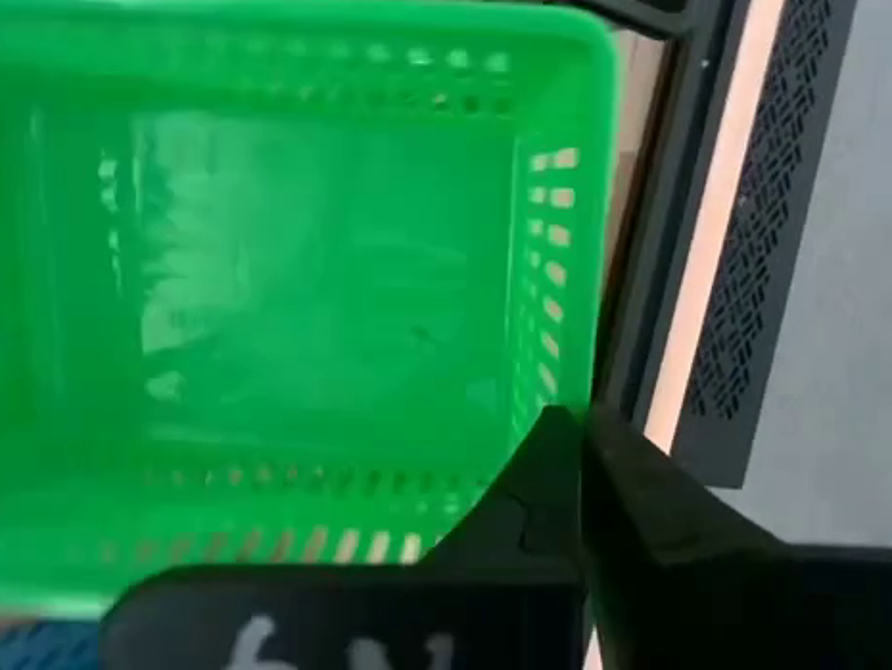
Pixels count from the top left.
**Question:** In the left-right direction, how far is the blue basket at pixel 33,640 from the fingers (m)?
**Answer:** 0.155 to the left

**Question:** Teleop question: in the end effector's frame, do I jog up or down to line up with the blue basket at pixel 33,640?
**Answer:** down

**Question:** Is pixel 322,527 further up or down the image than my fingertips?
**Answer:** down

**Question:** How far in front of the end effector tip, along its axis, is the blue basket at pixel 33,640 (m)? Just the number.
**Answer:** 0.047

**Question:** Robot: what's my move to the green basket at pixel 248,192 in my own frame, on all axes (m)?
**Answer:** 0.082 to the left, 0.030 up, 0.080 forward

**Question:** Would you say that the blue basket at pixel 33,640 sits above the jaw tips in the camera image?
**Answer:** no

